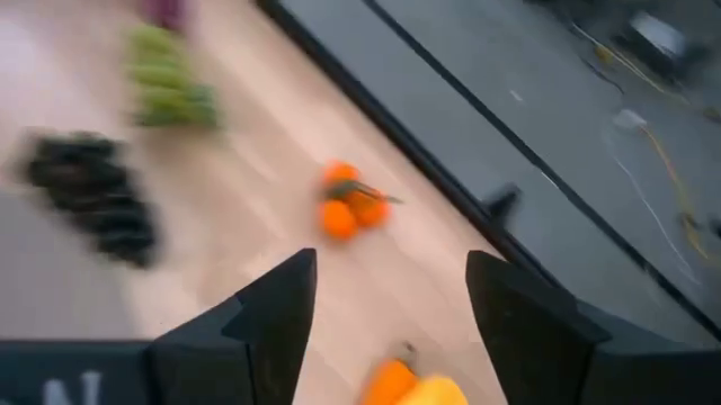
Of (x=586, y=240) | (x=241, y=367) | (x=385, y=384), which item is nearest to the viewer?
(x=241, y=367)

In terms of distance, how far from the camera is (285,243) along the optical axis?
1.230ft

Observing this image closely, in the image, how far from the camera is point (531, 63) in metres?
2.033

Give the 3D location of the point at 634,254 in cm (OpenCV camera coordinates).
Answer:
(127.7, 25.4, 165.8)

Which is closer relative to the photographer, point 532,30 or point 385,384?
point 385,384

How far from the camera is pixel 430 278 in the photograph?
41.0 cm

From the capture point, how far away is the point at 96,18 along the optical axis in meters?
0.413

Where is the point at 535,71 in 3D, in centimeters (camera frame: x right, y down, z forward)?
(98.5, -72.1, 200.8)

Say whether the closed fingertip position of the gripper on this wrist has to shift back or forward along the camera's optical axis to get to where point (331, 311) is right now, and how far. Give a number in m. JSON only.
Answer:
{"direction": "forward", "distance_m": 0.252}

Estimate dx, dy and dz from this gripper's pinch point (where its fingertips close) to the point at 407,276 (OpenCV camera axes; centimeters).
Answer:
(4.2, 6.6, 29.3)

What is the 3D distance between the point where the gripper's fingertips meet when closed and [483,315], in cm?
2.9

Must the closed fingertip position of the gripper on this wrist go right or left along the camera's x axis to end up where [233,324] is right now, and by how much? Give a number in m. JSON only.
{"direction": "left", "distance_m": 0.032}

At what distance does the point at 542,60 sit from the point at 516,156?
0.779m

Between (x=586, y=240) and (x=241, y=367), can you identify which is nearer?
(x=241, y=367)

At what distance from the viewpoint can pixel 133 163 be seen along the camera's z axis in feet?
1.172

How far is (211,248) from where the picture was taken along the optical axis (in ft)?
1.147

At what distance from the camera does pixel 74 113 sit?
361 mm

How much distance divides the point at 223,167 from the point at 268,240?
0.095m

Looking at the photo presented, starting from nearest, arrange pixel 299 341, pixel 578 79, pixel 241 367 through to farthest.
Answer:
1. pixel 241 367
2. pixel 299 341
3. pixel 578 79

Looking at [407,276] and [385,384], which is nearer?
[385,384]

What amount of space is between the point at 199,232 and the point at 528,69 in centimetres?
212.3

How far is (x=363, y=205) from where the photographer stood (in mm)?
387

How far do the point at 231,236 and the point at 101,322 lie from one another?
0.125 m

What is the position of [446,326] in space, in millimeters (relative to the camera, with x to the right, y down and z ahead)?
(95, 138, 392)

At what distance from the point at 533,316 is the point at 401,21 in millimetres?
2011

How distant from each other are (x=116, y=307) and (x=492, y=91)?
1.868 meters

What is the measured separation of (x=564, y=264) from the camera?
1.533 m
